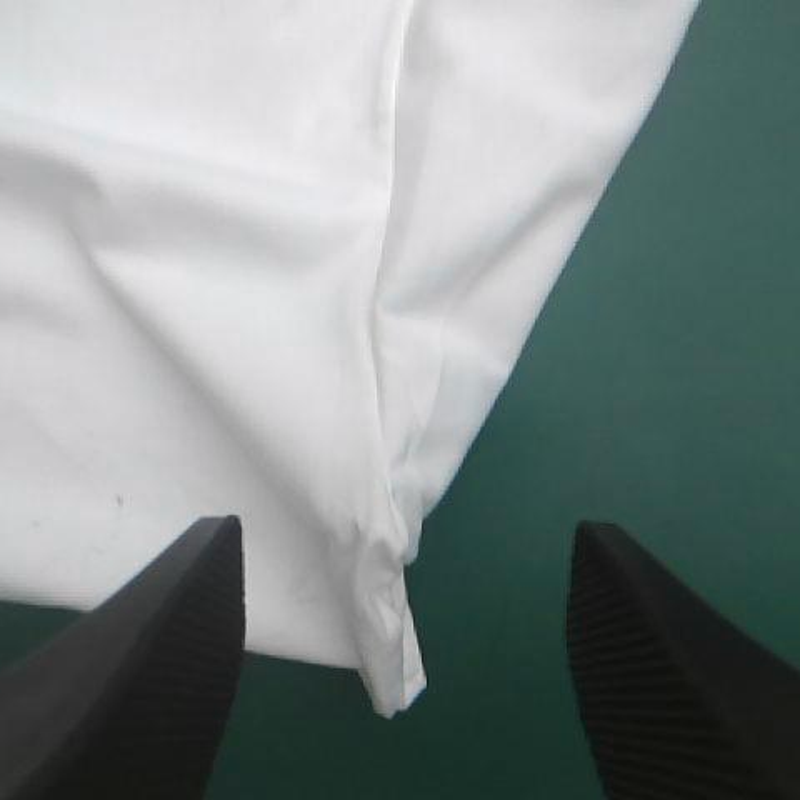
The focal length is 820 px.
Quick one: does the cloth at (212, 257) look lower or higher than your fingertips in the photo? Higher
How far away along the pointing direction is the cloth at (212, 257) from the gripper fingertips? 15 cm
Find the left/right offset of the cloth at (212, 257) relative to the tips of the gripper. Left by 6 cm
